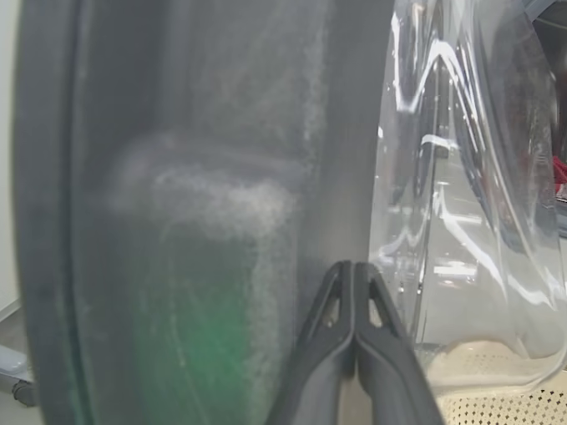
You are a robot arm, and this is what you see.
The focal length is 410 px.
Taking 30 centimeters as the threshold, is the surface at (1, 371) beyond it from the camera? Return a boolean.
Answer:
true
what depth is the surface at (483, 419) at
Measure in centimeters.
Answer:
Approximately 49.5 centimeters.
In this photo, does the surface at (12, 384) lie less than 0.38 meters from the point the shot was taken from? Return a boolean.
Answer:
false
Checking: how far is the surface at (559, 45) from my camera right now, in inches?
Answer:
24.2 inches.
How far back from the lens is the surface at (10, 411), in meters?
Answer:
That's 0.633 meters.
